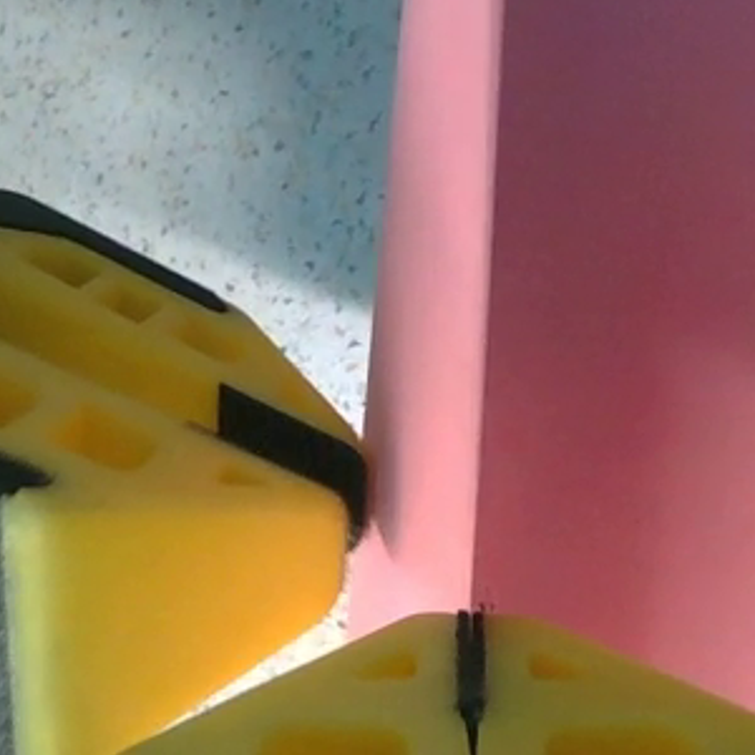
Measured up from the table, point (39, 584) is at 4in.
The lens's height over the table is 5in.
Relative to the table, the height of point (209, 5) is 0in.
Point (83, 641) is 3in above the table.
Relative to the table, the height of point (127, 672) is 3in.
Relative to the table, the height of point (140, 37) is 0in.
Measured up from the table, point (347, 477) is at 2in.
